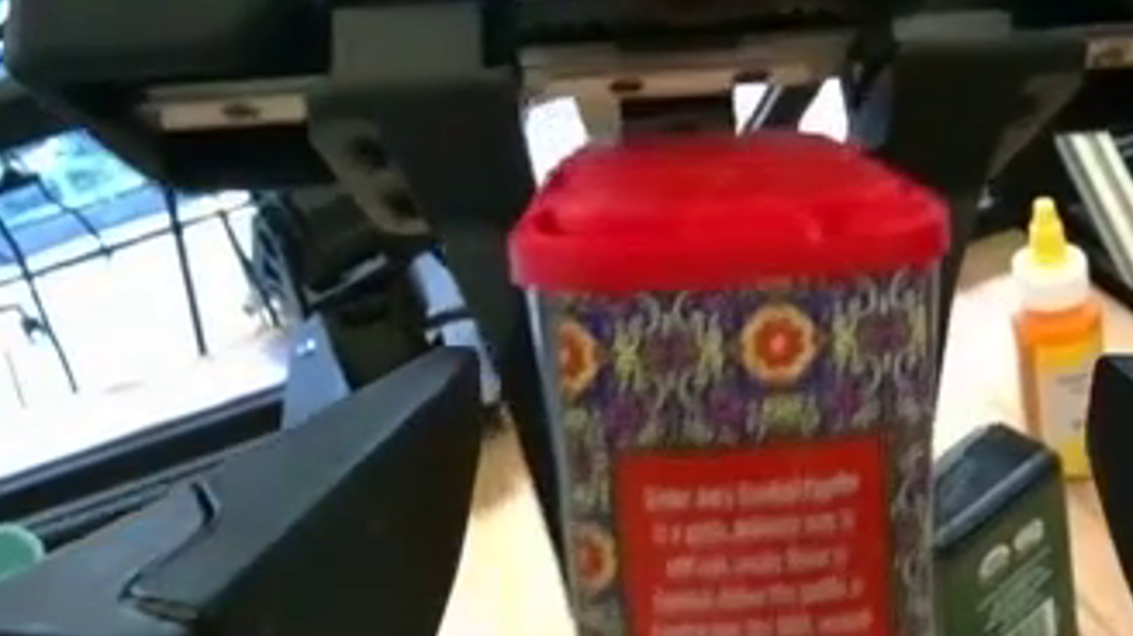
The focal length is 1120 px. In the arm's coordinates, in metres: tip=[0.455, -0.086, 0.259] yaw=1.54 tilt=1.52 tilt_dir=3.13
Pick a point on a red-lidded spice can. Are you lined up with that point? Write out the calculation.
Red-lidded spice can: at (730, 451)
Going straight down, the gripper lands at: (815, 563)
Error right in the image ≈ -0.007 m
Error up in the image ≈ 0.005 m
Image right, in the arm's axes = (cos(yaw), sin(yaw)) = (cos(1.54), sin(1.54)) = (0.031, 1.000)
Image up, in the arm's axes = (-sin(yaw), cos(yaw)) = (-1.000, 0.031)
Move = error right * image right + error up * image up = -0.007 * (0.031, 1.000) + 0.005 * (-1.000, 0.031) = (-0.005, -0.007) m
Goal = tip + move = (0.455, -0.086) + (-0.005, -0.007) = (0.450, -0.093) m
Length of the move = sqrt((-0.005)^2 + (-0.007)^2) = 0.009 m
Lined up (within 0.02 m)? 0.009 < 0.02, so yes
